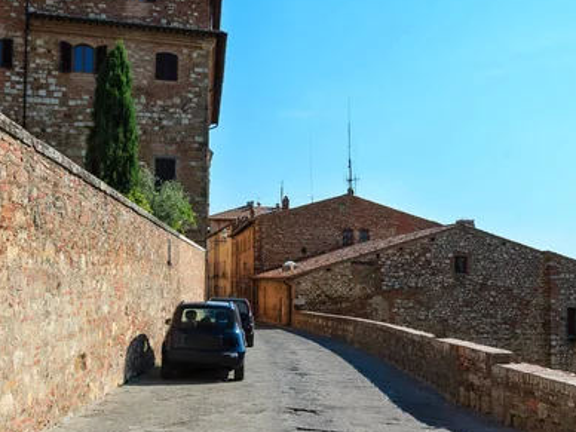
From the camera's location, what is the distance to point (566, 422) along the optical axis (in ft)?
21.3

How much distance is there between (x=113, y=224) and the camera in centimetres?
1003

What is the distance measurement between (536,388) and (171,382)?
6169 mm

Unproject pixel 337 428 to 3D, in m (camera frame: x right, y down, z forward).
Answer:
(0.56, 2.40, 7.39)

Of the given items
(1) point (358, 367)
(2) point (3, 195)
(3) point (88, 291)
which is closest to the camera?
(2) point (3, 195)

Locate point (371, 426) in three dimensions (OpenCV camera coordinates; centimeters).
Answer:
(97, 243, 750)

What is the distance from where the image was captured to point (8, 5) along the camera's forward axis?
25.9 metres

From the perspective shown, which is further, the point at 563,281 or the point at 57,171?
the point at 563,281

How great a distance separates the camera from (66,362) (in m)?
7.75

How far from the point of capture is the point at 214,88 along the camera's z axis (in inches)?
1267

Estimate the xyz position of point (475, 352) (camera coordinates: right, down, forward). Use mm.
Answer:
(2617, 1904, 9012)

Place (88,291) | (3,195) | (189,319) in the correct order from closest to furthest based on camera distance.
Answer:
(3,195) < (88,291) < (189,319)

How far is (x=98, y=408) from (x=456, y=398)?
5007 mm

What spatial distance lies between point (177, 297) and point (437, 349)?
8.83 m

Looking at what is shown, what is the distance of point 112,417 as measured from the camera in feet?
25.8

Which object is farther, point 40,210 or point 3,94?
point 3,94

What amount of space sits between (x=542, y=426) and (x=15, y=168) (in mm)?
5931

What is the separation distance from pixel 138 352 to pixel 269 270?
2533 cm

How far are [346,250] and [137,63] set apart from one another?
45.8ft

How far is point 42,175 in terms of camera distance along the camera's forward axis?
6947 mm

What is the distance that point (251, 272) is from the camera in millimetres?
39688

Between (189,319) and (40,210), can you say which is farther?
(189,319)

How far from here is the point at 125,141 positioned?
23283 millimetres
